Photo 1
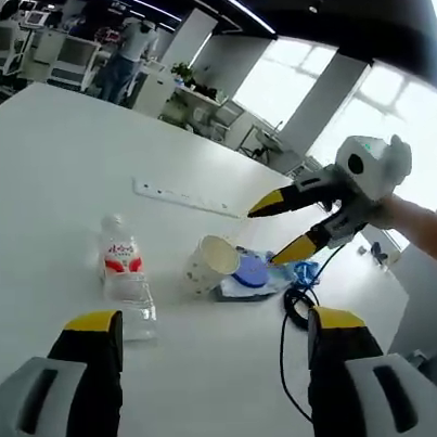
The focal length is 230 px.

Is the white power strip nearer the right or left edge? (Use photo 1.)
left
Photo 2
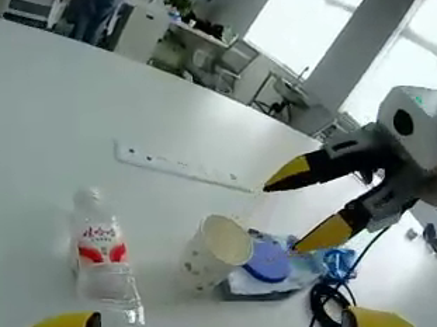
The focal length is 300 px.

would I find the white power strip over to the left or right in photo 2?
left
